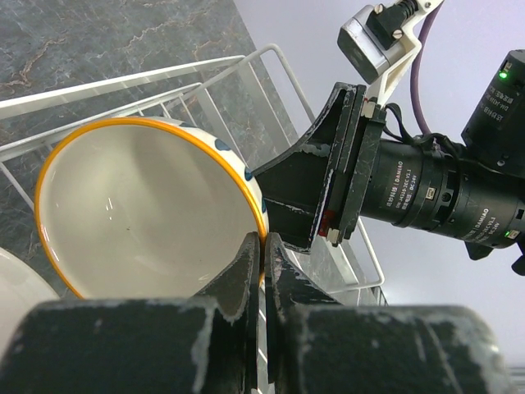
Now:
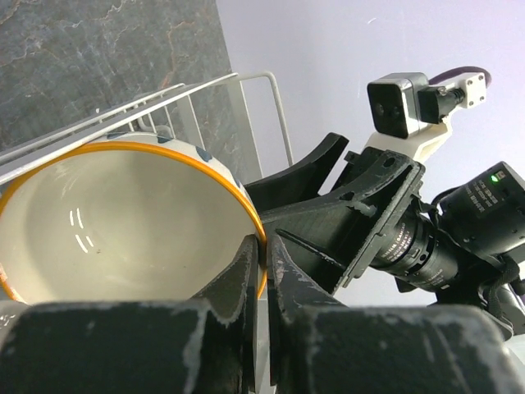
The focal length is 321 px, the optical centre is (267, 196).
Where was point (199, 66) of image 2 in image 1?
[233, 78]
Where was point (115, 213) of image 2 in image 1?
[114, 186]
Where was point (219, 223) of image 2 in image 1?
[208, 177]
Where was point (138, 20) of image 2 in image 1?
[161, 44]
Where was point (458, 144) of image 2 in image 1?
out of view
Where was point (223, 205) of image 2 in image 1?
[203, 153]
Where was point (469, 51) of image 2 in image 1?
out of view
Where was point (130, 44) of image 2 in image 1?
[156, 65]
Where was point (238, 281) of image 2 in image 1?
on the gripper
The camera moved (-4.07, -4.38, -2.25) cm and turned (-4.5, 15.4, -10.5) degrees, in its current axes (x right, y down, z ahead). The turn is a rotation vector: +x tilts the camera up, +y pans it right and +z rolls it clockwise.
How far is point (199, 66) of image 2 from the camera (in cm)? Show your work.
Same point in image 1: (233, 78)
Lens distortion: small
Corrected for the turn = (233, 78) rotated by (4.5, -15.4, 10.5) degrees = (166, 27)
Parallax in y = 27 − 66 = -39 px
Pixels from centre = 27 − 196 = -169 px
Depth = (focal length × move down − pixels from centre × move ahead) ÷ parallax = (321 × (-4.38) − (-169) × (-2.25)) ÷ (-39) = (-1405.98 − 380.25) ÷ (-39) = -1786.23 ÷ (-39) = 45.8 cm
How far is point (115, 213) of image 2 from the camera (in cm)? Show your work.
Same point in image 1: (114, 186)
Lens distortion: small
Corrected for the turn = (114, 186) rotated by (4.5, -15.4, 10.5) degrees = (-5, 114)
Parallax in x = -5 − 115 = -120 px
Pixels from centre = -5 − 267 = -272 px
Depth = (focal length × move right − pixels from centre × move ahead) ÷ parallax = (321 × (-4.07) − (-272) × (-2.25)) ÷ (-120) = (-1306.47 − 612) ÷ (-120) = -1918.47 ÷ (-120) = 16.0 cm
